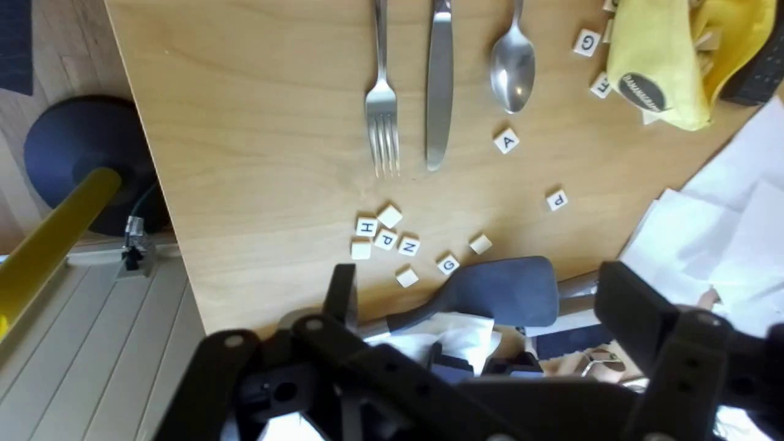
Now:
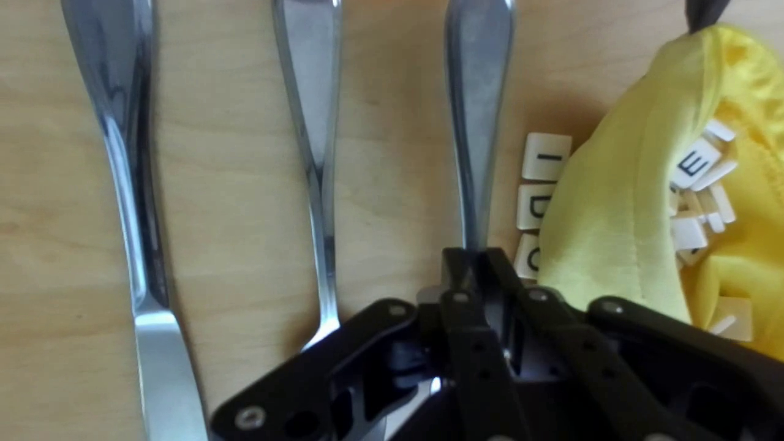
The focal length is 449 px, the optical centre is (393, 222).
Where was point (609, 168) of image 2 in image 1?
out of view
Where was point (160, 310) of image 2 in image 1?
[443, 11]
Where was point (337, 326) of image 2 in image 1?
[516, 28]
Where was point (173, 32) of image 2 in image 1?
out of view
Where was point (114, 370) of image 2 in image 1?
[417, 44]
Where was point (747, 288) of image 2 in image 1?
[722, 19]
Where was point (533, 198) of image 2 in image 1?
out of view
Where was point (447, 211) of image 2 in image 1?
out of view
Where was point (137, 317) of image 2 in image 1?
[433, 14]
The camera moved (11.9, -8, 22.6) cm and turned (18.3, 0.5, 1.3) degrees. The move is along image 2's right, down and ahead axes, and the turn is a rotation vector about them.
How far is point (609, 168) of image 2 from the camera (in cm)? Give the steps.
In image 1: out of view, so can't triangulate
Estimated depth ≈ 16.0 cm
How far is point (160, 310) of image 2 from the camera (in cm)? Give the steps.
In image 1: (443, 11)
Lens distortion: small
Corrected for the turn = (443, 11) rotated by (-18.3, -0.5, -1.3) degrees = (432, 167)
Disparity in x = 432 - 160 = 272 px
Pixels from centre = 432 - 393 = 39 px
Depth = (focal length * move right - pixels from centre * move ahead) / disparity = (449 * 11.9 - 39 * 22.6) / 272 = (5343.1 - 881.4) / 272 = 4461.7 / 272 = 16.4 cm
